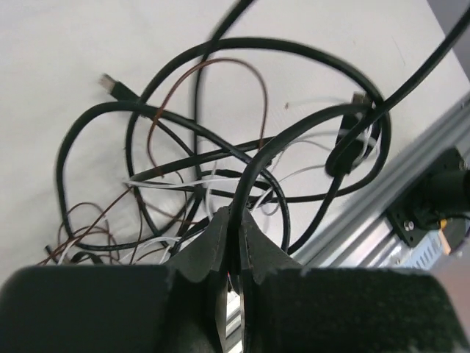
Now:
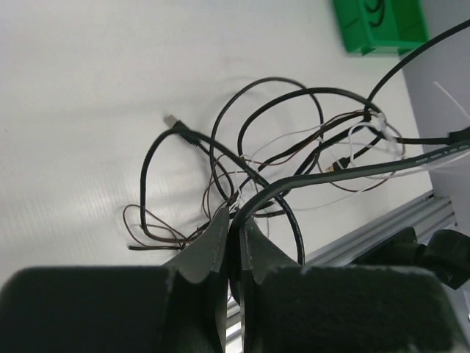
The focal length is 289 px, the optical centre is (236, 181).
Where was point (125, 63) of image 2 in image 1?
out of view
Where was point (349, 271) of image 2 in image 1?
on the gripper
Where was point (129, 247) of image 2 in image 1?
hidden
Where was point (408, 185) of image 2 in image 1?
[436, 94]
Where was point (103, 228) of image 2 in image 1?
hidden
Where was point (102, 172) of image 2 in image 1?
out of view
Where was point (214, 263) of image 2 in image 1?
on the gripper
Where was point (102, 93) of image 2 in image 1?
out of view
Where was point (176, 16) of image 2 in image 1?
out of view
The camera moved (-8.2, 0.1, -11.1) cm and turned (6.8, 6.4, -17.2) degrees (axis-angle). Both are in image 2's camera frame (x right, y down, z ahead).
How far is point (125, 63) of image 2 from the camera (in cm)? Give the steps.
In image 1: out of view, so can't triangulate
Estimated depth ≈ 36.3 cm
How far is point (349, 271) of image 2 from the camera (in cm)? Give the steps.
In image 1: it moves with the camera, so can't triangulate
Estimated depth ≈ 3.4 cm
